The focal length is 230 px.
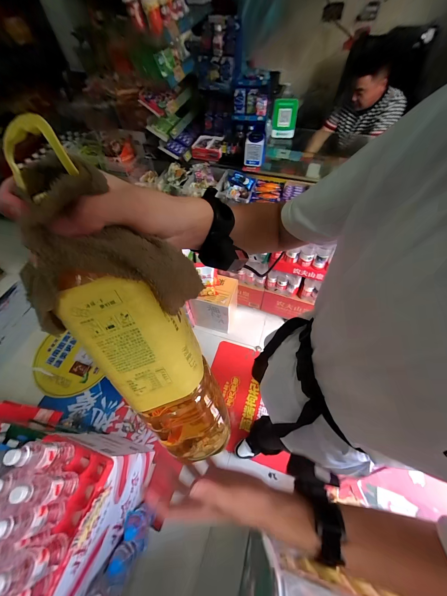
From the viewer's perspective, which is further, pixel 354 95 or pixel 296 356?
pixel 354 95

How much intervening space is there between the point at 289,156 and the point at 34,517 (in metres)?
1.770

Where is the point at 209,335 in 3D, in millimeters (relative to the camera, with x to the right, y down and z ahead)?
(-99, 266, 1601)

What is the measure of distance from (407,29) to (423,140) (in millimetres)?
2373

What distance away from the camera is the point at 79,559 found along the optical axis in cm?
68.3

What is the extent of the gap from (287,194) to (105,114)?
3.215 feet

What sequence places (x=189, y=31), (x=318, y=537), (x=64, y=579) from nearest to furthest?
(x=318, y=537) < (x=64, y=579) < (x=189, y=31)

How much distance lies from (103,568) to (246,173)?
68.26 inches

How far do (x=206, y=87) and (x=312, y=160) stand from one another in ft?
2.046

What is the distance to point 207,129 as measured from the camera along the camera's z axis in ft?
3.917

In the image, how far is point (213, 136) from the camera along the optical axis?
1.131 m

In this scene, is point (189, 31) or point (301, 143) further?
point (301, 143)

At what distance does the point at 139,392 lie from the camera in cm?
19.8

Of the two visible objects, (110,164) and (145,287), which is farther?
(110,164)

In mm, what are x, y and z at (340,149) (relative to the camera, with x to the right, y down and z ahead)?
(760, -967, 1466)

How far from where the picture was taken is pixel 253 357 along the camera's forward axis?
1.527 meters

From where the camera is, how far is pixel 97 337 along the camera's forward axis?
166 millimetres

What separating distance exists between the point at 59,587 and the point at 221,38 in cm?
193.8

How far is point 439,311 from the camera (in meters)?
0.191

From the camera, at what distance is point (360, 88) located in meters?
1.169

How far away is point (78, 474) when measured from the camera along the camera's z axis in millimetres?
720

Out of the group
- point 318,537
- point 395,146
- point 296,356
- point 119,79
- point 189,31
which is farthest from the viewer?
point 119,79

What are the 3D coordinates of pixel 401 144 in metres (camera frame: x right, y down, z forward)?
(0.160, -0.139, 0.203)
